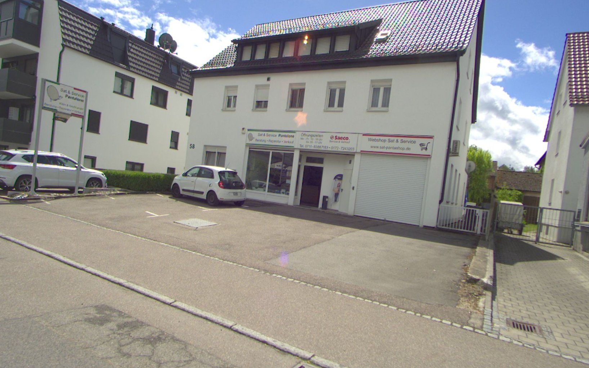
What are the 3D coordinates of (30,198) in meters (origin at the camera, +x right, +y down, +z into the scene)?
(-9.20, 0.47, 11.99)

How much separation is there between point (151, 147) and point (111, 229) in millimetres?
18888

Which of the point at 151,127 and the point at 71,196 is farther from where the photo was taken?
the point at 151,127

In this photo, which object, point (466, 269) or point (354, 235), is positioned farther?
point (354, 235)

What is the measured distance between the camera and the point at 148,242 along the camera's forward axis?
7606mm

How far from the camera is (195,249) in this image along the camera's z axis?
24.0 ft

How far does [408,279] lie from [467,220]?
879 cm

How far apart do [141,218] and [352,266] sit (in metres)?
6.56

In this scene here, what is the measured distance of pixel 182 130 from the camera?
28.7 metres

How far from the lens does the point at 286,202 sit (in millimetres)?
18055

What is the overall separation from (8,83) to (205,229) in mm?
19054

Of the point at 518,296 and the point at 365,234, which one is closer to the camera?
the point at 518,296

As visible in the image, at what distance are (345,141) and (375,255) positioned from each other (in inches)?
353

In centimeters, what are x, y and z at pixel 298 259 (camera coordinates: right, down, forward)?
(9, 150, 728)

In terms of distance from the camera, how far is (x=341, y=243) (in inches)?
366

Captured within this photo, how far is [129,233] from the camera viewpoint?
8249mm

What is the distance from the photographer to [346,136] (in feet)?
54.3

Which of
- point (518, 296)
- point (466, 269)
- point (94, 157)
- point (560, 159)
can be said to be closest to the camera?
point (518, 296)

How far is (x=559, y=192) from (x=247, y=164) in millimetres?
16406

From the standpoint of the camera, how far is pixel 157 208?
12593mm

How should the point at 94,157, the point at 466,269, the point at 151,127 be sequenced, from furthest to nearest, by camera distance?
the point at 151,127 > the point at 94,157 > the point at 466,269

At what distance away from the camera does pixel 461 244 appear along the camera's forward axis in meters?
11.1

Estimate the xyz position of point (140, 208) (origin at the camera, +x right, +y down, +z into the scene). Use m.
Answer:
(-5.39, 0.84, 12.20)
